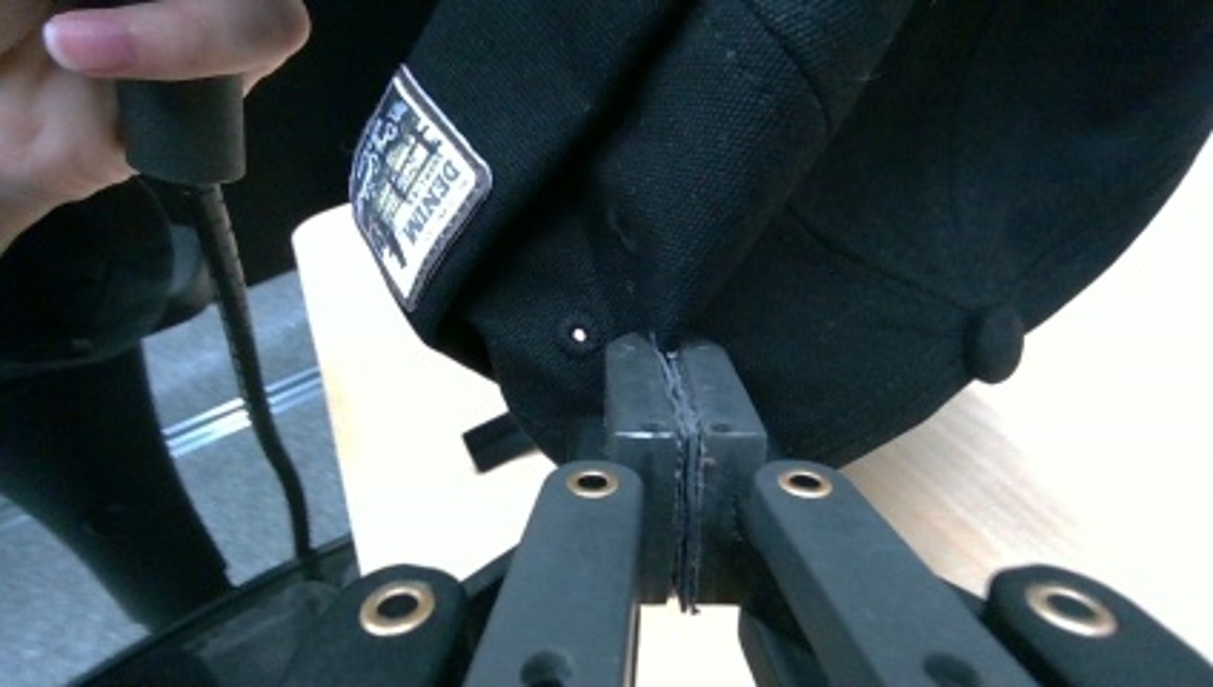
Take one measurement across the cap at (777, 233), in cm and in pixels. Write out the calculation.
Actual size ≈ 18.1 cm
Opposite edges: (364, 233), (1137, 233)
Size in pixels = 1137 − 364 = 773 px
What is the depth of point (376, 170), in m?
0.133
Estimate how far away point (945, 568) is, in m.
0.184
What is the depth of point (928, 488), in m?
0.204
